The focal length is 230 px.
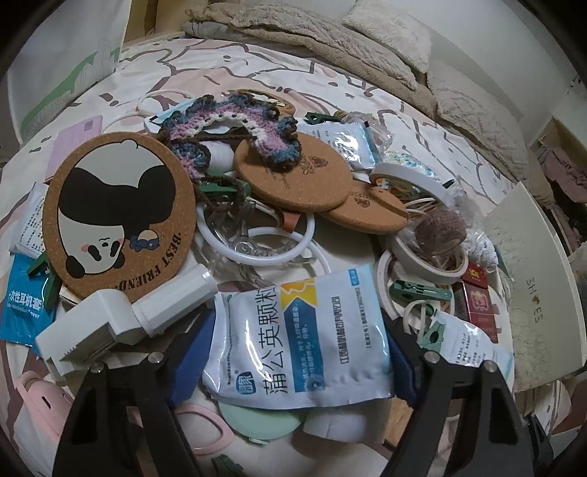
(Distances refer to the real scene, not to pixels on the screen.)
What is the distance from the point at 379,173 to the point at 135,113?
0.288m

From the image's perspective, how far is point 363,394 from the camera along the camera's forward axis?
7.5 centimetres

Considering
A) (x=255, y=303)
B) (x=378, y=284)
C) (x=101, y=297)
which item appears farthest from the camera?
(x=378, y=284)

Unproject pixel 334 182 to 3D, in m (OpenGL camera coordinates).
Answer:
(0.032, 0.053, -0.164)

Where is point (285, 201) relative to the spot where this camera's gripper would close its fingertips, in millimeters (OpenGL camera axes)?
(-4, 67, -12)

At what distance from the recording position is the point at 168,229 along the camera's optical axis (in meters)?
0.113

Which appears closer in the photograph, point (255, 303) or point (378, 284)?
point (255, 303)

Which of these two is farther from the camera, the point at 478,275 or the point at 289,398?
the point at 478,275

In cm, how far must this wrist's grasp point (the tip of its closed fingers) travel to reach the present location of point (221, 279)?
4.7

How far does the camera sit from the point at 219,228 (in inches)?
5.22

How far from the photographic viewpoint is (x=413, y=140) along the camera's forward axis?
35.9 cm

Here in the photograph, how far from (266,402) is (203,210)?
114 millimetres

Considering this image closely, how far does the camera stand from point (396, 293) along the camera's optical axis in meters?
0.161

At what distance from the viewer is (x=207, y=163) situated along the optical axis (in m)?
0.129

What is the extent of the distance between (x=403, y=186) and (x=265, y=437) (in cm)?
24.6

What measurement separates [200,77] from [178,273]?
1.139 feet

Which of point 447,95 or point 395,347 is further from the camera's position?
point 447,95

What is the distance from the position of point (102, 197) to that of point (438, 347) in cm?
23.1

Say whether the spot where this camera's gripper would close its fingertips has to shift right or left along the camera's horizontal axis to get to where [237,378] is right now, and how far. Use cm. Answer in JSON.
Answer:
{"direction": "left", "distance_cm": 2.5}

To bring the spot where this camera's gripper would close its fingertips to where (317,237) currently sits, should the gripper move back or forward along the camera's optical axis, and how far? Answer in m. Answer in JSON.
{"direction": "forward", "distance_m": 0.043}

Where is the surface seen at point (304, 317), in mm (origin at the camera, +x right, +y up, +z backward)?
(6, -29, -98)

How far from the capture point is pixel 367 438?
72 mm

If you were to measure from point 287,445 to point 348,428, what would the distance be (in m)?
0.046

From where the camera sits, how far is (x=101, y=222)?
84 millimetres

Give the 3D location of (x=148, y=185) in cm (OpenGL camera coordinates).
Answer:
(-7.7, 3.5, -10.0)

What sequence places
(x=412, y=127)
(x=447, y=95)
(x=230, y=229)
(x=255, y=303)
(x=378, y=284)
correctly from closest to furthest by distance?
1. (x=255, y=303)
2. (x=230, y=229)
3. (x=378, y=284)
4. (x=412, y=127)
5. (x=447, y=95)

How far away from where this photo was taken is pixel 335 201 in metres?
0.154
